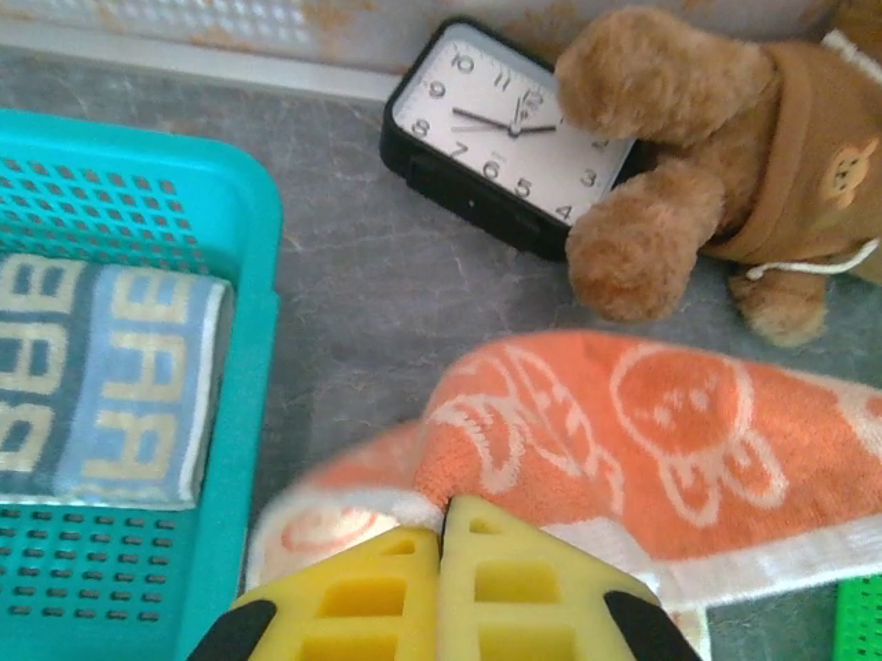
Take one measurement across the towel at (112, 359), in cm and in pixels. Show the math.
Physical size: about 12.2 cm
Endpoints: (106, 505), (117, 266)
Apparent size = sqrt((117 - 106)^2 + (505 - 266)^2) = 239 px
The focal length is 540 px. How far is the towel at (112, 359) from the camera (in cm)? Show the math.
Depth = focal length * physical size / apparent size = 540 * 12.2 / 239 = 27.6 cm
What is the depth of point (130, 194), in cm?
24.2
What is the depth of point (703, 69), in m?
0.272
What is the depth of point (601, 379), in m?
0.177
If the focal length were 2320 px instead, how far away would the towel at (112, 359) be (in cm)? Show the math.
Depth = focal length * physical size / apparent size = 2320 * 12.2 / 239 = 118.4 cm
